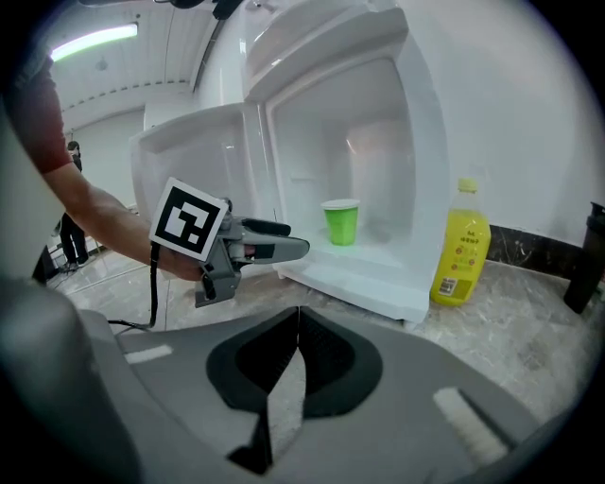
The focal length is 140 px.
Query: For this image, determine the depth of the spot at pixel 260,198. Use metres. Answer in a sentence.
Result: The spot at pixel 260,198 sits 0.264 metres from the camera.
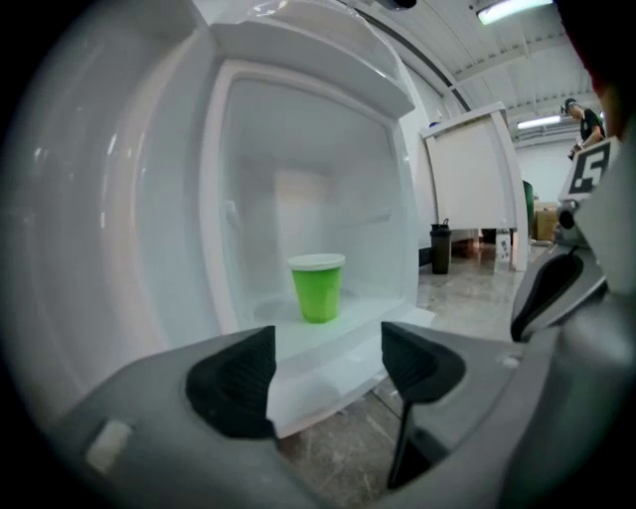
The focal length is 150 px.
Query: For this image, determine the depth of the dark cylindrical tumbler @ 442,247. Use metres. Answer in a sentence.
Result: The dark cylindrical tumbler @ 442,247 sits 0.494 metres from the camera.
